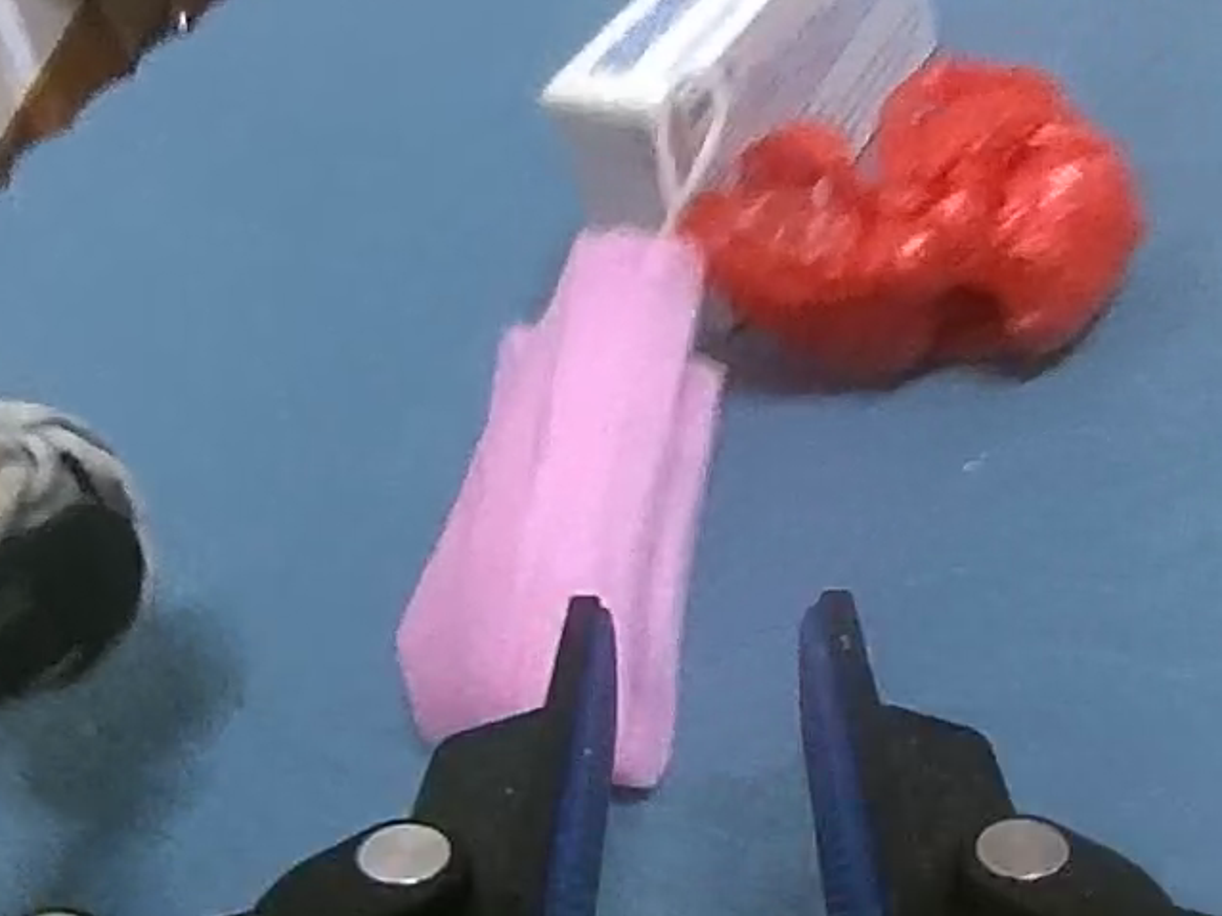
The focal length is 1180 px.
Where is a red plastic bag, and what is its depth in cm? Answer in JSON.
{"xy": [987, 228], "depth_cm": 19.5}
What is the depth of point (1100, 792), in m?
0.15
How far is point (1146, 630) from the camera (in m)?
0.17
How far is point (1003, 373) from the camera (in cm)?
21.1
